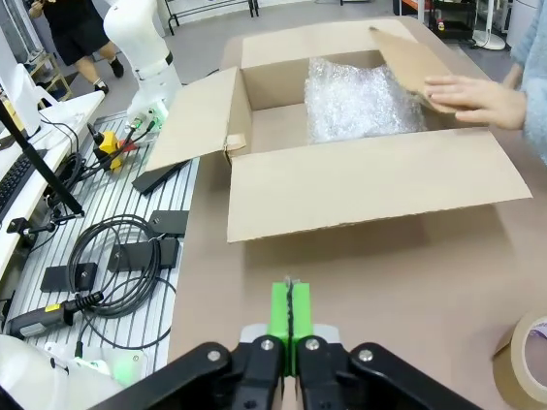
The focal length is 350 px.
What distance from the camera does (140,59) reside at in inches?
30.97

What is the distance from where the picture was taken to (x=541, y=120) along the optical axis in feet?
1.132

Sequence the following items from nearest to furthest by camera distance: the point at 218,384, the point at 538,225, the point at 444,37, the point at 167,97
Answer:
the point at 218,384 → the point at 538,225 → the point at 167,97 → the point at 444,37

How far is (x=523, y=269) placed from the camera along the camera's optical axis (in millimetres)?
354

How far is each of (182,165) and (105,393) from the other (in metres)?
0.560

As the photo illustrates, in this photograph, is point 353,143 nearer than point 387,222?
Yes

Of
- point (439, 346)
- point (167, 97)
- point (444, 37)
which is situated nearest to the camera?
point (439, 346)

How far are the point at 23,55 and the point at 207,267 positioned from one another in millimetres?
3690

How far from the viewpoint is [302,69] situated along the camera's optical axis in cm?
59.7

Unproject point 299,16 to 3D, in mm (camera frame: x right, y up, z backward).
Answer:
(288, 2086, -3441)

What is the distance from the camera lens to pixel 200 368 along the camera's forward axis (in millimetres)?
89

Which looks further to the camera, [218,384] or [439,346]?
[439,346]

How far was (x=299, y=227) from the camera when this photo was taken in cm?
33.7

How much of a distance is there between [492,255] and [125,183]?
0.809 m

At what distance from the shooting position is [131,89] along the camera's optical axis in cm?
294.6

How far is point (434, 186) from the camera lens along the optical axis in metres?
0.339

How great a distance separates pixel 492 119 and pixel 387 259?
232 mm

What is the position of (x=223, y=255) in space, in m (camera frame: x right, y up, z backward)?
(-0.067, -0.067, -0.455)

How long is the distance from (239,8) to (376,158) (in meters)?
4.332

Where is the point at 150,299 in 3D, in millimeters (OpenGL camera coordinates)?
(-229, -176, -603)

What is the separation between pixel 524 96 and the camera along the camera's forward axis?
1.211 feet

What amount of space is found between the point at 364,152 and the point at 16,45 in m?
3.793

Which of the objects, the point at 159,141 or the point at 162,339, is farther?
the point at 162,339
